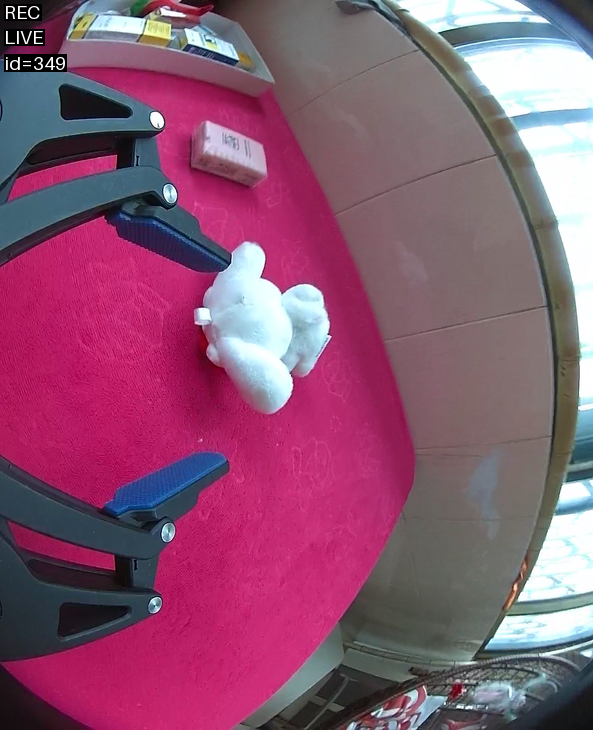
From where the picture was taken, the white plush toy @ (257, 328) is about 16.6 centimetres away.
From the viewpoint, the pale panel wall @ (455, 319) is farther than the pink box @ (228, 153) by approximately 12.9 centimetres.
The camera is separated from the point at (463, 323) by 31.5 centimetres.
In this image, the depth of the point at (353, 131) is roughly 28.4 centimetres.
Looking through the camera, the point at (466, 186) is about 24.2 centimetres away.
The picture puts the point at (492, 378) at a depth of 31.2 centimetres.
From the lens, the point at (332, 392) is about 28.3 centimetres away.
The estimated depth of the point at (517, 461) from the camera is 31.6 centimetres.
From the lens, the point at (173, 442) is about 15.7 centimetres away.
